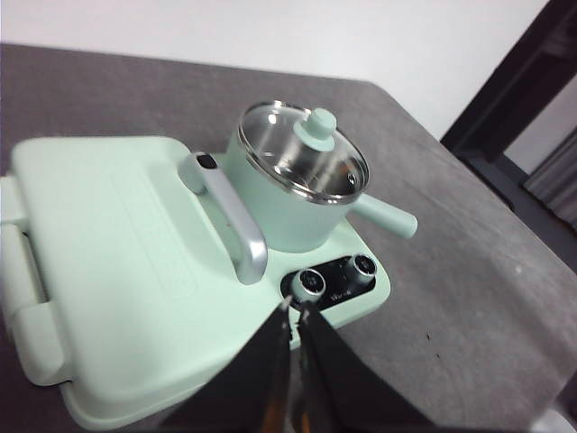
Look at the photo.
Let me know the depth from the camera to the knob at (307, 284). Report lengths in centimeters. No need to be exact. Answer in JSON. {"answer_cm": 41}
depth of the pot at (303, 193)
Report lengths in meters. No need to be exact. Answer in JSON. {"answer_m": 0.39}
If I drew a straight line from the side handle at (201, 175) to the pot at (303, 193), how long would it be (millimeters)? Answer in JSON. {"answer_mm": 96}
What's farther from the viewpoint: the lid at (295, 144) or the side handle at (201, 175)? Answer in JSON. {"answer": "lid"}
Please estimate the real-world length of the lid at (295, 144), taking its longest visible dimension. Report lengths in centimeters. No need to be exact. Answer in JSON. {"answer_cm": 15}
